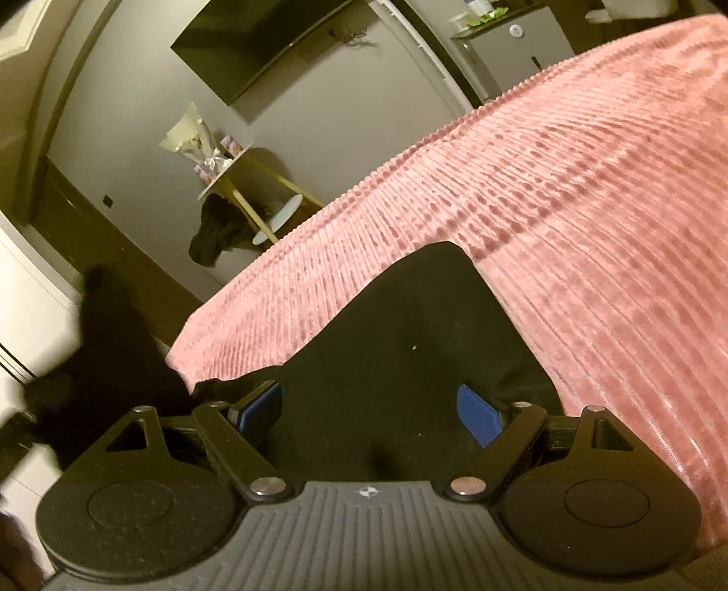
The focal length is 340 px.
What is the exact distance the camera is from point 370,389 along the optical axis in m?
0.22

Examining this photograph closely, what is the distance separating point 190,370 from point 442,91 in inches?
66.18

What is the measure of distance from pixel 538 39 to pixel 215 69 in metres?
1.57

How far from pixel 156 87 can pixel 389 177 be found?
192.4 cm

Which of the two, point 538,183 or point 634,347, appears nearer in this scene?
point 634,347

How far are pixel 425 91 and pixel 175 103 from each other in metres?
1.43

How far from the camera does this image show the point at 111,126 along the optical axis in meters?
1.50

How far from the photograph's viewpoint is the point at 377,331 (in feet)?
0.81

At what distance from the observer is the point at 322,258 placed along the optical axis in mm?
458

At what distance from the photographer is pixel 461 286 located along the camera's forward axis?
223mm

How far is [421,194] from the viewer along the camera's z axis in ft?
1.27

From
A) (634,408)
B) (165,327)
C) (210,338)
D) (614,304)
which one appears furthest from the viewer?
(165,327)

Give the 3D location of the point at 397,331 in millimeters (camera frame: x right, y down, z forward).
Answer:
(19, 17, 235)

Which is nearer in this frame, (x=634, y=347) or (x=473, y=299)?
(x=634, y=347)

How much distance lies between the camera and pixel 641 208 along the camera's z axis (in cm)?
18.3

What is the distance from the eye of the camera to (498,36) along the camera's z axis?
0.93 m

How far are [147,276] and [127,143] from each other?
1094 mm

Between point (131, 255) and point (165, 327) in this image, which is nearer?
point (131, 255)

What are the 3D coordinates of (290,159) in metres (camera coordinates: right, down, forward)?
(-0.463, -0.855, 1.800)

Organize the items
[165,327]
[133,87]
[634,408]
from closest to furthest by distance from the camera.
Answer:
[634,408], [133,87], [165,327]

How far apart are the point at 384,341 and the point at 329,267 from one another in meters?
0.21

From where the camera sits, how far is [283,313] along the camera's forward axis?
1.422 ft

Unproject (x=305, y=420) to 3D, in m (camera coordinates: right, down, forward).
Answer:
(-0.049, 0.086, 0.242)
